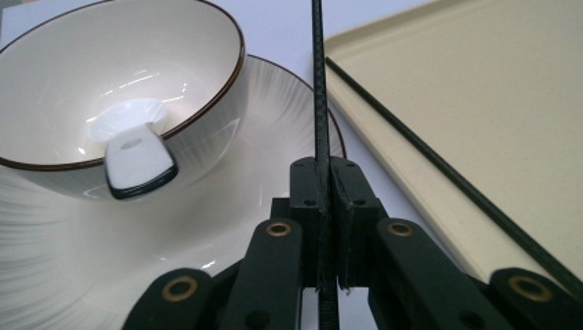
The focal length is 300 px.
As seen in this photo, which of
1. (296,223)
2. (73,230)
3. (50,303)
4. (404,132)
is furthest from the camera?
(404,132)

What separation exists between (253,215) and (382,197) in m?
0.073

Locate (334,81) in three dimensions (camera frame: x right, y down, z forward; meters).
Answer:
(0.031, -0.061, 0.217)

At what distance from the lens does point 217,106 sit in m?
0.115

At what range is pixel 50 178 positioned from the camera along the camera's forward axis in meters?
0.103

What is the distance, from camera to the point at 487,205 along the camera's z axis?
0.158 metres

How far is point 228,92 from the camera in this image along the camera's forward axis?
0.388 feet

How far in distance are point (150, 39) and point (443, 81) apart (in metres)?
0.195

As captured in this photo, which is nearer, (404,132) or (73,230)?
(73,230)

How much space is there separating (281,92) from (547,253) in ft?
0.541

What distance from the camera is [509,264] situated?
0.474 ft

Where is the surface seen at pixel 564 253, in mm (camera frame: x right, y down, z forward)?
(134, 43, 145)

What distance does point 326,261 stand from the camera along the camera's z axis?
3.33 inches

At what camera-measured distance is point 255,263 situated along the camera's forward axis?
6.0 centimetres

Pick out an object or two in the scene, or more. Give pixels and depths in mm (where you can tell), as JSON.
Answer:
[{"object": "thin black chopstick", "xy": [318, 83]}, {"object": "white soup spoon", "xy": [134, 147], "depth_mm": 85}]

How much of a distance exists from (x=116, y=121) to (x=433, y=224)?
178mm

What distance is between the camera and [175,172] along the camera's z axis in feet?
0.258
